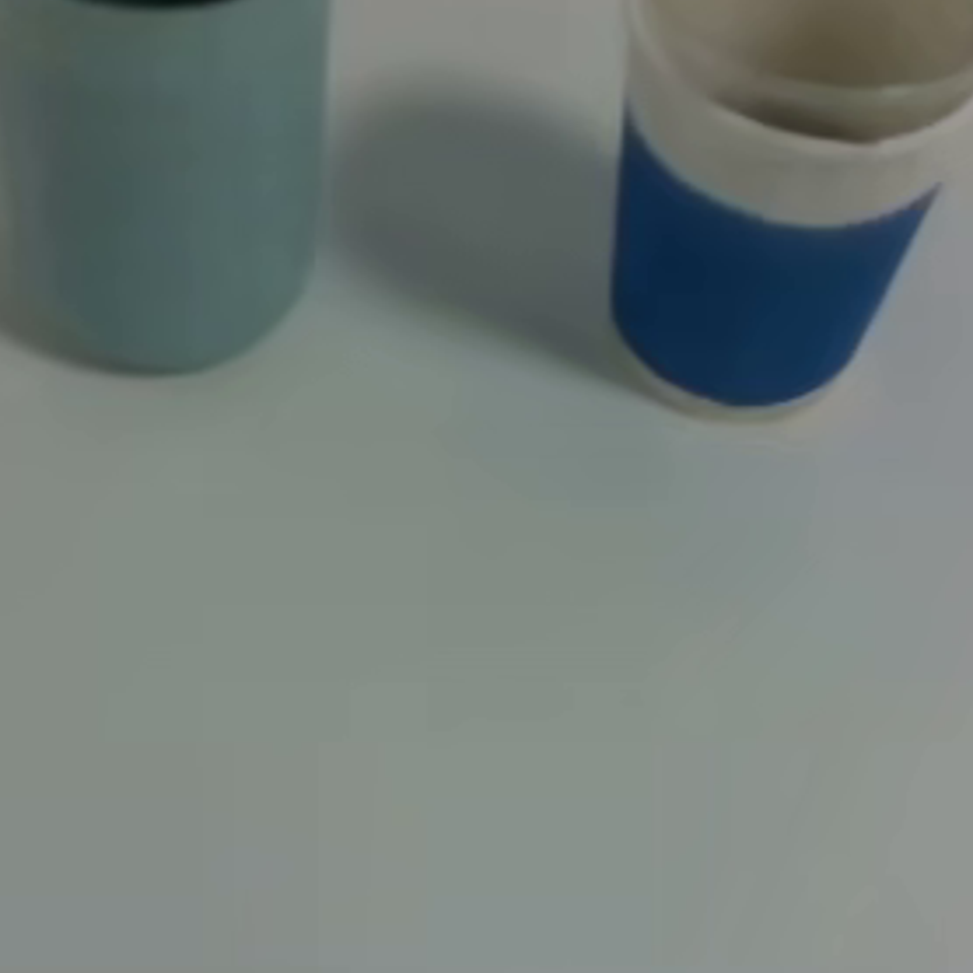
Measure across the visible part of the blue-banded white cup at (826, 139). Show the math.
Actual span ≈ 5.5 cm
Edge pixels: (629, 130), (947, 146)
Apparent span = √((947 - 629)² + (146 - 130)²) = 318 px
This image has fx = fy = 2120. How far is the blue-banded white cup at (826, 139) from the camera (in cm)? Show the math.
Distance = focal length × actual span / apparent span = 2120 × 5.5 / 318 = 36.7 cm
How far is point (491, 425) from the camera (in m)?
0.42
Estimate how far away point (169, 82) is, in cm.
35.5
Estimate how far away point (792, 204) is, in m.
0.36
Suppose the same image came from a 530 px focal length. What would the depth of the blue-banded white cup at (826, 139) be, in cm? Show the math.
Distance = focal length × actual span / apparent span = 530 × 5.5 / 318 = 9.2 cm
